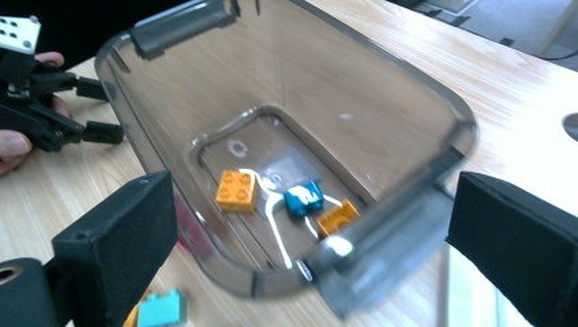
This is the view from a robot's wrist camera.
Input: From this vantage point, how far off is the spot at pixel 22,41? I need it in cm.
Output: about 25.5cm
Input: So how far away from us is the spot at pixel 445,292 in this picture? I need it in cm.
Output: about 22.1cm
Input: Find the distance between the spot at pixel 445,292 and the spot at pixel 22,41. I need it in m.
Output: about 0.403m
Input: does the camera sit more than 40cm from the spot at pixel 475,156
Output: nope
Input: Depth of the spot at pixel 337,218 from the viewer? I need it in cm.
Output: about 25.2cm
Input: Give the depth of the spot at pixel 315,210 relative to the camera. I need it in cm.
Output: about 27.1cm
